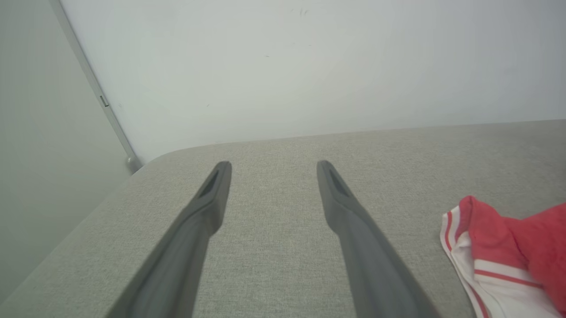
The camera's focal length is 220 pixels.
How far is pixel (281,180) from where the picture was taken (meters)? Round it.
0.34 meters
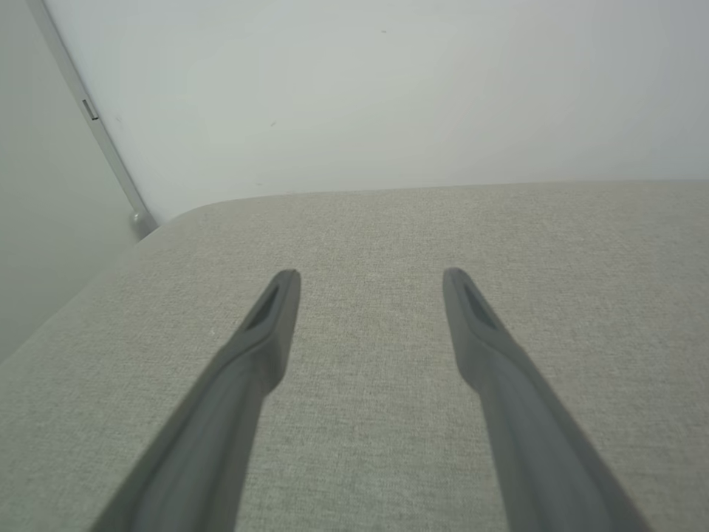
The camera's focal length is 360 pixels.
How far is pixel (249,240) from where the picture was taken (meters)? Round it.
0.38 meters
